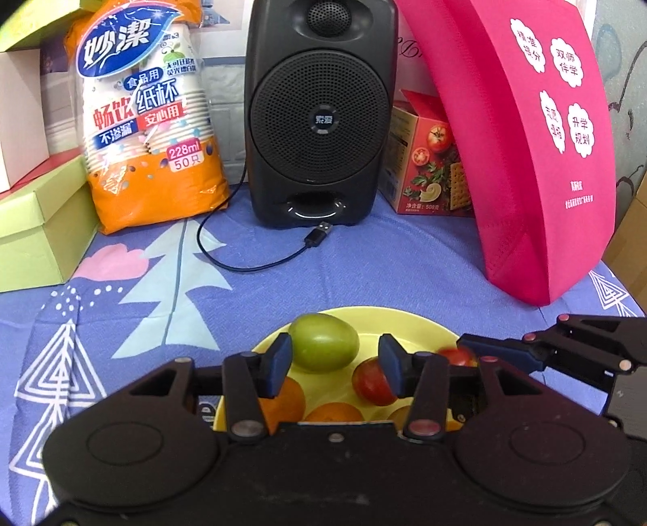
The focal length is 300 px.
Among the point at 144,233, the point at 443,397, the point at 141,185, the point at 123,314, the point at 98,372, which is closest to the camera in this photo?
the point at 443,397

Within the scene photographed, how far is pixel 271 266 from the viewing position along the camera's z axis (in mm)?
241

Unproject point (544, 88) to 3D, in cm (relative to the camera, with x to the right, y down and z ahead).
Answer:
(23.0, -19.5, 22.3)

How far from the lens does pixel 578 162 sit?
25.8cm

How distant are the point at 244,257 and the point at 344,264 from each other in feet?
0.28

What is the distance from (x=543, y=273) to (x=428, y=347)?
12.2 centimetres

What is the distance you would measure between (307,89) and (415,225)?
174mm

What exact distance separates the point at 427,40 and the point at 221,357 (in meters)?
0.34

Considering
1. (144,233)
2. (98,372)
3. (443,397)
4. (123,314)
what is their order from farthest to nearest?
(144,233), (123,314), (98,372), (443,397)

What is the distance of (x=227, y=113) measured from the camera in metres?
0.30

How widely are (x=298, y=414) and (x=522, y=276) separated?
0.22 metres

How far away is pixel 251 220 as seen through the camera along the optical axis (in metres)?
0.29

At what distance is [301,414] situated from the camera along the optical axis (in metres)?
0.14

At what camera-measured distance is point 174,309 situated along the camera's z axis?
0.20 meters

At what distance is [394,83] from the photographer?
0.719ft

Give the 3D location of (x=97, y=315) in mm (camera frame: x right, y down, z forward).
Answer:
(-189, 38, 183)

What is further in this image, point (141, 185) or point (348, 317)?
point (141, 185)

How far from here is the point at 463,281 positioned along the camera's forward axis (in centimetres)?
25.9

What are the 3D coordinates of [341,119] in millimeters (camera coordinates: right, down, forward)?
(6, -120, 223)

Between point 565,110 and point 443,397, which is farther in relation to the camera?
point 565,110

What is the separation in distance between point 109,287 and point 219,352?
0.13 meters

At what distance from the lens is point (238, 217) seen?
29.1cm

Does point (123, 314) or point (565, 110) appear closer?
point (123, 314)
